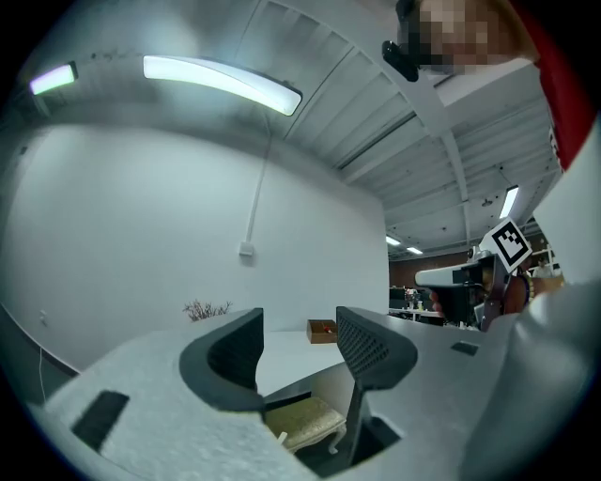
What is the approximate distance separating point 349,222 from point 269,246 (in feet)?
3.375

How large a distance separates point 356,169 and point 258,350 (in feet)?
6.421

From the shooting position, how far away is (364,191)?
6.571 feet

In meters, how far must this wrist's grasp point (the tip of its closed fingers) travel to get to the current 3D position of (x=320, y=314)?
1.234

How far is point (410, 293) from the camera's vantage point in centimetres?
309.9

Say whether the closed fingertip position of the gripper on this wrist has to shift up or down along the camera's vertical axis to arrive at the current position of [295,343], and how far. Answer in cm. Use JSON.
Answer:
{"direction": "down", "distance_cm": 60.8}

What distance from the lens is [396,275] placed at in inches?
184.48

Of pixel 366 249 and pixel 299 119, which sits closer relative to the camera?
pixel 299 119

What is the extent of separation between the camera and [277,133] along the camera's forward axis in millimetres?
1368

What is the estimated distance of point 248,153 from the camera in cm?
116.0

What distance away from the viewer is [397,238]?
3.902 metres

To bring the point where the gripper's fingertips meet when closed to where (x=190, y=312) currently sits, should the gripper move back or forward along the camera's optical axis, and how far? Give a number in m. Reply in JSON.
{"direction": "forward", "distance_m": 0.402}

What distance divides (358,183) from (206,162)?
194.3 centimetres

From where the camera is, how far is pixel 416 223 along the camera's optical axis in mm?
2910

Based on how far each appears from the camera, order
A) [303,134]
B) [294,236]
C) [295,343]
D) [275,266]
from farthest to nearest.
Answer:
1. [303,134]
2. [294,236]
3. [275,266]
4. [295,343]

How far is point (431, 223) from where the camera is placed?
276.6 centimetres

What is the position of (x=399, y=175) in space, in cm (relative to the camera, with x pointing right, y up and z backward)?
(146.3, 94.2, -172.0)

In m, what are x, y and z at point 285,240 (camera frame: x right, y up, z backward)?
(-0.122, -0.014, -1.151)

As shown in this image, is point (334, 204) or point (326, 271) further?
point (334, 204)

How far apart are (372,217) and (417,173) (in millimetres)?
965

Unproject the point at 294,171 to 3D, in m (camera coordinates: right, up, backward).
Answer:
(-0.057, 0.703, -1.379)

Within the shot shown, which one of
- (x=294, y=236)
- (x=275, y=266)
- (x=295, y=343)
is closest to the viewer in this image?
(x=295, y=343)

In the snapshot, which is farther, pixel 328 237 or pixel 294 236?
pixel 328 237

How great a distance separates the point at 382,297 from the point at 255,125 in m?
2.612

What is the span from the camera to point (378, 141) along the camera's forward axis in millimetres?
1292

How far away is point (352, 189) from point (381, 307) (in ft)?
5.451

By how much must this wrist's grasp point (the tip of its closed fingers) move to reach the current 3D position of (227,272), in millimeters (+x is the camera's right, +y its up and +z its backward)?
(-498, -176, -776)
